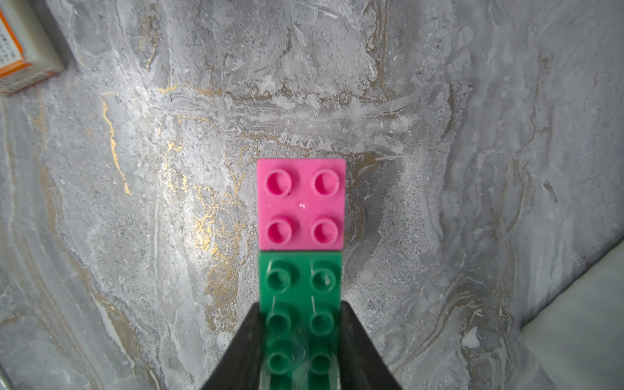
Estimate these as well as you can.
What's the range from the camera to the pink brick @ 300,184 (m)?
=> 0.081m.
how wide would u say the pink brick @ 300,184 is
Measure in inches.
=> 1.3in.
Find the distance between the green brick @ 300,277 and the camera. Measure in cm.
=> 8.2cm.
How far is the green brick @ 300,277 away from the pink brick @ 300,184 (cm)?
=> 3.2cm.
